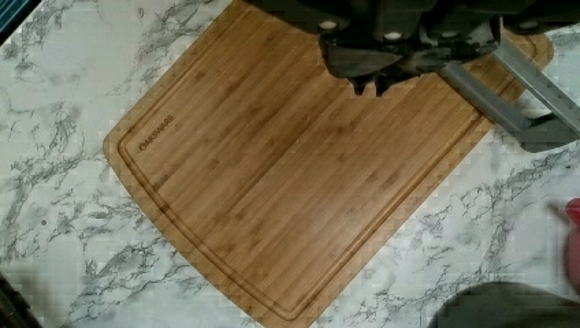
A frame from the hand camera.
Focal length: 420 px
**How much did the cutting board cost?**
I can't tell its price from the photo.

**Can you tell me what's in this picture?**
A wooden cutting board lies on a white and grey marble-patterned surface, with dark and grey gripper parts reaching in from the top.

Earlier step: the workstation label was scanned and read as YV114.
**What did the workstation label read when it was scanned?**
It read YV114.

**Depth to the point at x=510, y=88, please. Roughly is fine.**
Roughly 42 centimetres from the viewpoint.

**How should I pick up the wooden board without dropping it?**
Grip it firmly by opposite edges and keep it level as you lift.

